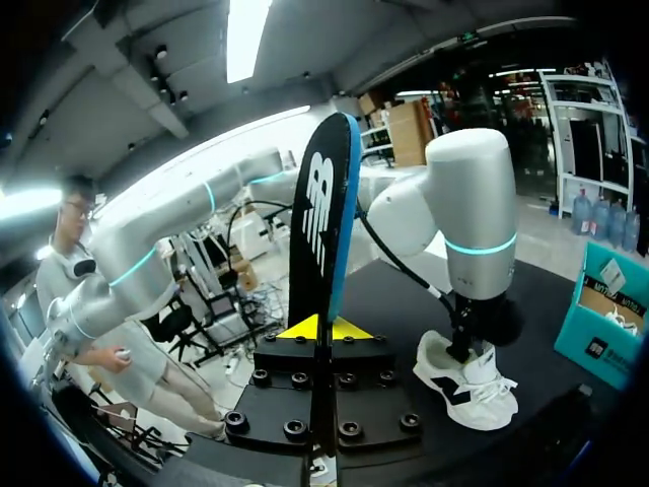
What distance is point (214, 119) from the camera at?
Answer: From the lens, point (214, 119) is about 382.4 centimetres away.
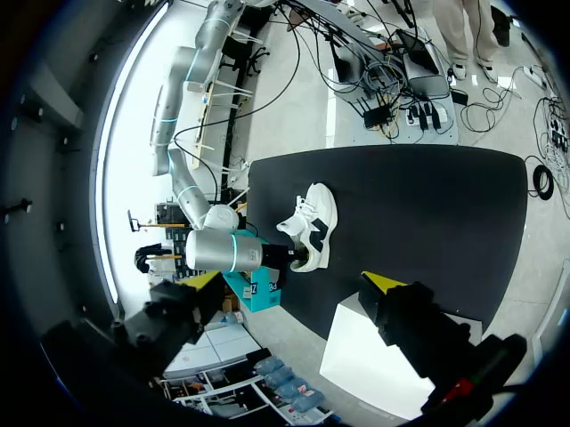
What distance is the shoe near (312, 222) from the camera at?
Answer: From the lens, the shoe near (312, 222) is about 55.5 centimetres away.
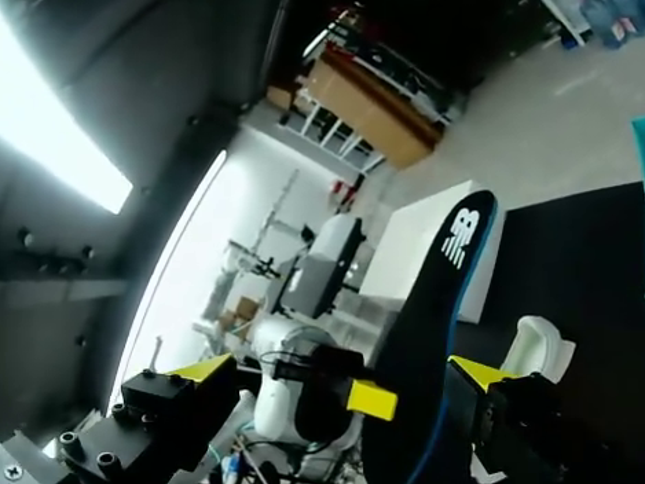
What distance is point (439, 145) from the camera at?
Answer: From the lens, point (439, 145) is about 318.9 centimetres away.
